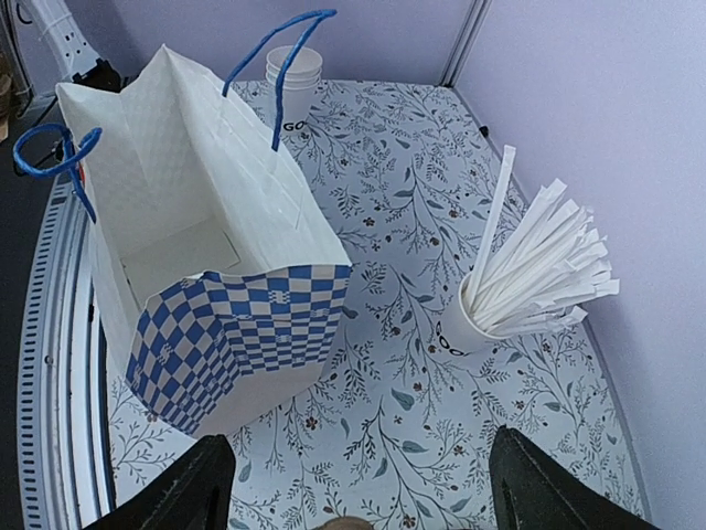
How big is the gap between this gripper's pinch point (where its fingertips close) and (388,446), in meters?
0.348

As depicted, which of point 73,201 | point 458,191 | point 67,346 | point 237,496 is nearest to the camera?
point 237,496

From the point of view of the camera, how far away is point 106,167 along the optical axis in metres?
0.302

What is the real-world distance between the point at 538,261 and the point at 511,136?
450 mm

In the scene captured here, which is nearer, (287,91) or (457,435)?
(457,435)

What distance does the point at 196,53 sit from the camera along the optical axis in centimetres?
65.8

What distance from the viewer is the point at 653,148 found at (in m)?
0.408

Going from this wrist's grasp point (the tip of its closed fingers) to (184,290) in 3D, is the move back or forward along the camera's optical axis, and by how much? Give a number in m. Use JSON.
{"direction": "forward", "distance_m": 0.079}

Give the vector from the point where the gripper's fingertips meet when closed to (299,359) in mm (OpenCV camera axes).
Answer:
(-47, 28, 211)

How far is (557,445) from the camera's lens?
429mm

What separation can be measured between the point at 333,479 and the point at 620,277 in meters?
0.512

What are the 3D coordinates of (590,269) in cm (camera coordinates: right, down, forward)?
(22.4, 0.7, 30.9)

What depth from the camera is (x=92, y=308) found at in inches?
15.96

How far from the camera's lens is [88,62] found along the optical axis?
413 mm

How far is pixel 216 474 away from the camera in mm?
88

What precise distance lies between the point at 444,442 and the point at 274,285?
1.105 feet

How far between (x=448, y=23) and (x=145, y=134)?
2.440 feet

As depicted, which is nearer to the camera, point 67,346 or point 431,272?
point 67,346

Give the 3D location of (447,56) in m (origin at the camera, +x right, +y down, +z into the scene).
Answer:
(0.231, -0.513, 0.826)

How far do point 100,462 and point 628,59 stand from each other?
885mm

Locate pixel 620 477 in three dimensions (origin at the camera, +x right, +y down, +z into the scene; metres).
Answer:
(0.409, 0.330, 0.412)

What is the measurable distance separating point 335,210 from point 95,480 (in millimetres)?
490

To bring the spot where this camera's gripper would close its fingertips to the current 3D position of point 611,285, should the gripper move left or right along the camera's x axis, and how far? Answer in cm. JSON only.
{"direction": "right", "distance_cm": 23.2}

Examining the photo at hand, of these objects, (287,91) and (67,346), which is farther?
(287,91)

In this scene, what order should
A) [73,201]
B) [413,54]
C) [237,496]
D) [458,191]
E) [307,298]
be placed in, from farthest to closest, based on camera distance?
[413,54], [458,191], [73,201], [237,496], [307,298]

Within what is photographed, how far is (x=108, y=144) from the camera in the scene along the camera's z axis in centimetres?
28.0

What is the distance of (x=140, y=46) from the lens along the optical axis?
0.598 meters
